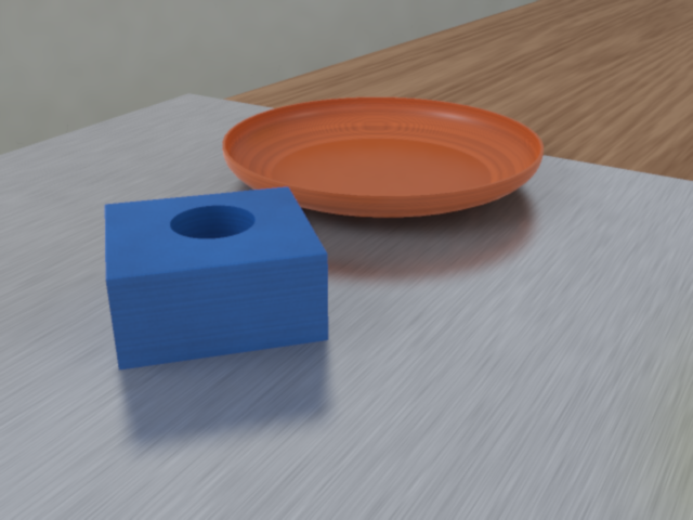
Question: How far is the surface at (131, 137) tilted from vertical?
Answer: 90°

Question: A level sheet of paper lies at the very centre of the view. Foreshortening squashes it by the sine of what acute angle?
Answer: 26°

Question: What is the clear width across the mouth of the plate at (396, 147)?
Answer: 165 mm

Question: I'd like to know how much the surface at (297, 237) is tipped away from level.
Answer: 0°

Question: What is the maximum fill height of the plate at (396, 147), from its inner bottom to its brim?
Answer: 19 mm

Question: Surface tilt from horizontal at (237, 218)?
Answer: 90°

